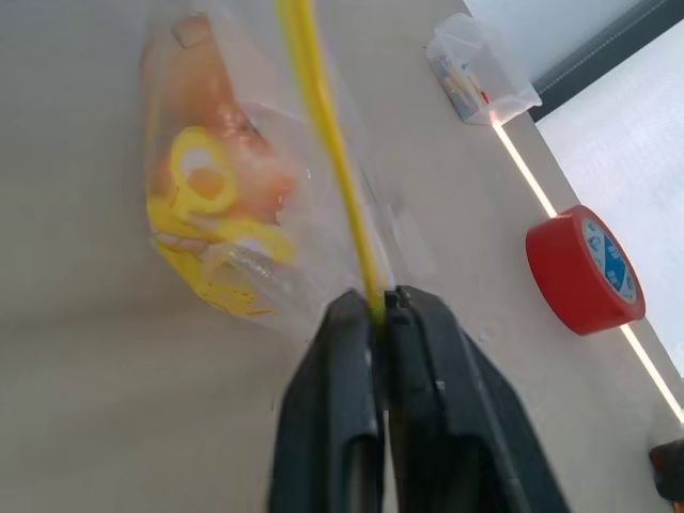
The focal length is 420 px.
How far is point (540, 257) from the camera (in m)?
0.355
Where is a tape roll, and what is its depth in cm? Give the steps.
Position in the image: (585, 277)
Edges: (554, 217), (610, 326)
Size in pixels = √((610 - 554)² + (326 - 217)²) = 123 px
Actual size ≈ 10.0 cm
Depth = focal length · actual size / size in pixels = 420 · 10.0 / 123 = 34.1 cm
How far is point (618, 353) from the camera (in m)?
0.396
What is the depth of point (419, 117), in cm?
35.3
